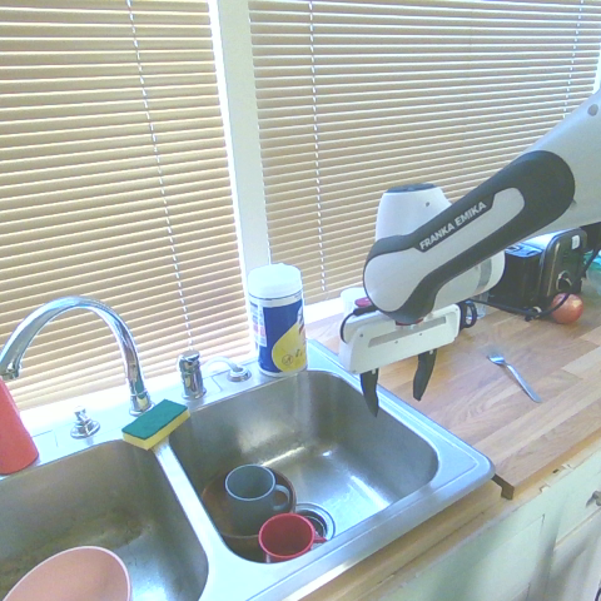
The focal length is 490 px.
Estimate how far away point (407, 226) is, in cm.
62.5
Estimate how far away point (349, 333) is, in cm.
68.3
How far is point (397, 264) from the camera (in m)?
0.53
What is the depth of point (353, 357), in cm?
68.8
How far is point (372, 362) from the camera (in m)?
0.71
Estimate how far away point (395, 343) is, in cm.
71.5
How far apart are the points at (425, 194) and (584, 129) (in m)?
0.23
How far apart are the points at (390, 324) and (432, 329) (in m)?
0.09
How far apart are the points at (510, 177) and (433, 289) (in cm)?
13.6
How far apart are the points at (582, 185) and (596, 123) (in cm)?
4.8
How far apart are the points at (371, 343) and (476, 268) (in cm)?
19.6
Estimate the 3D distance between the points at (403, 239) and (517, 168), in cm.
13.8
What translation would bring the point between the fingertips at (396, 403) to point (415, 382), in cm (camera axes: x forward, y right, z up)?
1.0, 3.3, 3.3
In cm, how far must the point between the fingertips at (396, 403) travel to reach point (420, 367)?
7.1
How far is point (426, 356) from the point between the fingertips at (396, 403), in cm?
9.4
